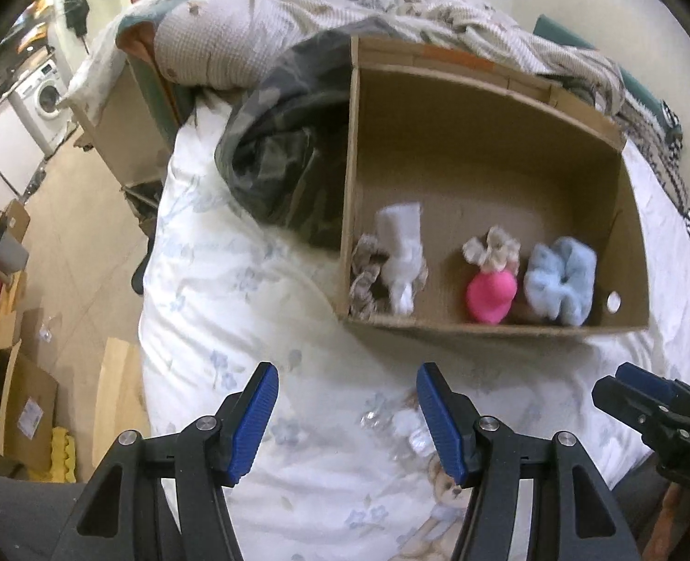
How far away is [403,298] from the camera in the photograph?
0.20 metres

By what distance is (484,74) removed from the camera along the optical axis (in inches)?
11.02

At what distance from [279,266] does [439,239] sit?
0.484 feet

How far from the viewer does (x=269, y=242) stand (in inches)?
10.21

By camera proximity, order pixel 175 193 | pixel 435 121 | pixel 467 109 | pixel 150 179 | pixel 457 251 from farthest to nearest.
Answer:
pixel 150 179 → pixel 175 193 → pixel 457 251 → pixel 435 121 → pixel 467 109

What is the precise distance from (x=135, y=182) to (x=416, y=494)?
1.07 metres

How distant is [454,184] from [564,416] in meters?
0.26

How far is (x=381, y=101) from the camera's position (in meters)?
0.20

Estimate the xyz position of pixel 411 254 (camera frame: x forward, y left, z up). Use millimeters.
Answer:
(208, -49, 20)

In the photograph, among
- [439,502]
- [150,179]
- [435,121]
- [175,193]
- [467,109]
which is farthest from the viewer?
[150,179]

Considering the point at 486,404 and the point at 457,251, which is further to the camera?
the point at 457,251

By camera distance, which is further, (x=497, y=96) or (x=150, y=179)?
(x=150, y=179)

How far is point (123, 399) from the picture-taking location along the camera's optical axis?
46.5 cm

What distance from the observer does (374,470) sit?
0.584ft

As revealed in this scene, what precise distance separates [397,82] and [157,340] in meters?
0.29

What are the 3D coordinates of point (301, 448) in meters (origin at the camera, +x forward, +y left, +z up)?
(0.184, 0.033, -0.124)

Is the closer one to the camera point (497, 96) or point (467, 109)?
point (497, 96)

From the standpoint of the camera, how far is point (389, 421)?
0.20 meters

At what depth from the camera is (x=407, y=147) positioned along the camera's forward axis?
263mm

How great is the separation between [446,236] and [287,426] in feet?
0.70

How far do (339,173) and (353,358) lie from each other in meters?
0.16

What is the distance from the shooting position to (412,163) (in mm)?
266

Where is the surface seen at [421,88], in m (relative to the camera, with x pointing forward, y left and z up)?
(0.180, -0.059, 0.151)
